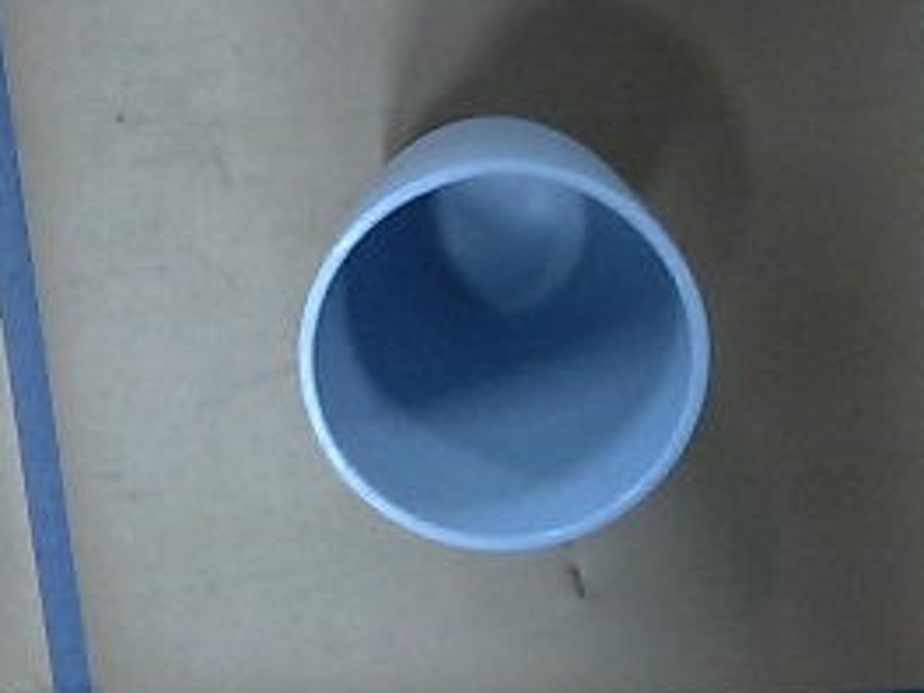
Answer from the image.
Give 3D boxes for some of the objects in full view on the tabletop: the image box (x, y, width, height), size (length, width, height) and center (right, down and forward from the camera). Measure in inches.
- blue plastic cup: [301, 119, 409, 434], [3.2, 3.1, 3.9], [0.3, -0.6, 14.5] in

